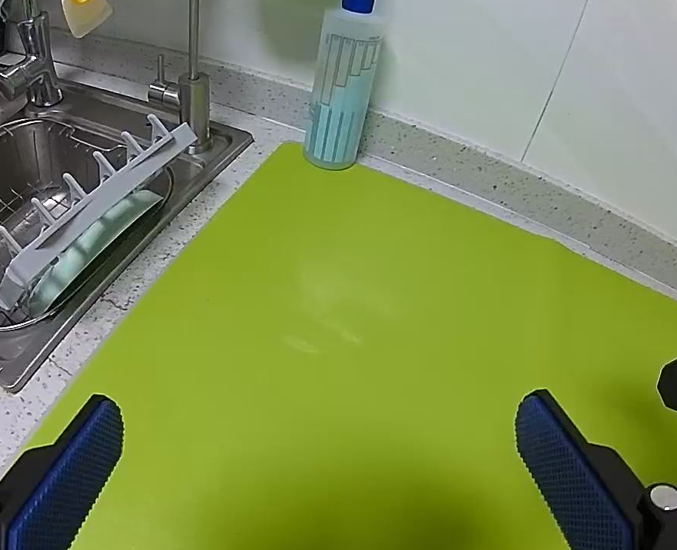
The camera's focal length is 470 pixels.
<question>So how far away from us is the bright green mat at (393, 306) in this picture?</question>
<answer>approx. 416 millimeters</answer>
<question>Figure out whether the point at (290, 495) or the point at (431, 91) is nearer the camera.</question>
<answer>the point at (290, 495)</answer>
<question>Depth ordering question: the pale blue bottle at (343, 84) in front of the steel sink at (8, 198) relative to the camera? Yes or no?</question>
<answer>yes</answer>
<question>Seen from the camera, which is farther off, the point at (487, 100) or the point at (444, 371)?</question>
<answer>the point at (487, 100)</answer>
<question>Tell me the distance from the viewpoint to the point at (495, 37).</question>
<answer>approx. 423 millimeters</answer>
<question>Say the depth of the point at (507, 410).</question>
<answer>approx. 363 millimeters</answer>
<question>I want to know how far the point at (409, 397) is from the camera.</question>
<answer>approx. 358 millimeters</answer>
